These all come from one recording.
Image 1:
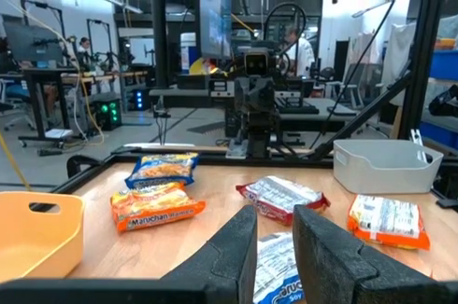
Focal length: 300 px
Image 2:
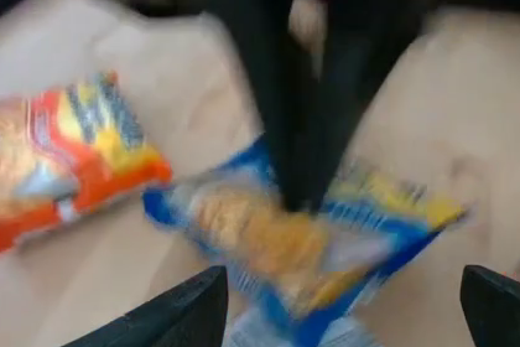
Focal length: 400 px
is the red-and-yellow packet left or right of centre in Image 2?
Left
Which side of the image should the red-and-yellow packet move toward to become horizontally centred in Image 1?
Right
